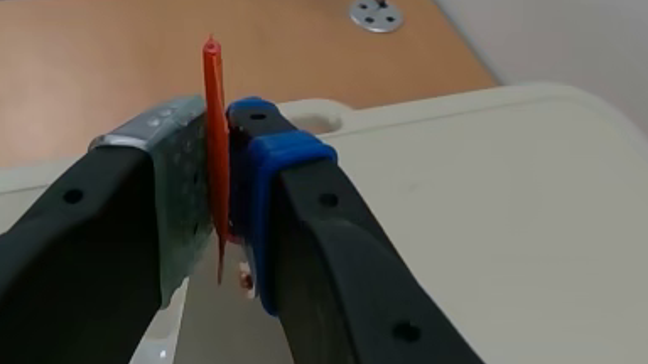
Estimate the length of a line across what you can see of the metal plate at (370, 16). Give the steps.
Physical size: about 7.3 cm
Edge pixels: (350, 8), (402, 23)
Size in the image = sqrt((402 - 350)^2 + (23 - 8)^2) = 54 px
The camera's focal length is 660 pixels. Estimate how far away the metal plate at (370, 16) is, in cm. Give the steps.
Distance = focal length * physical size / size in the image = 660 * 7.3 / 54 = 89.2 cm
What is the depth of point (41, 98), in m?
0.719
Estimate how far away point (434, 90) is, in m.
0.804
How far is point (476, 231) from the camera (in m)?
0.402
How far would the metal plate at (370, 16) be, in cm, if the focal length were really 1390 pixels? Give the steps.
Distance = focal length * physical size / size in the image = 1390 * 7.3 / 54 = 187.9 cm
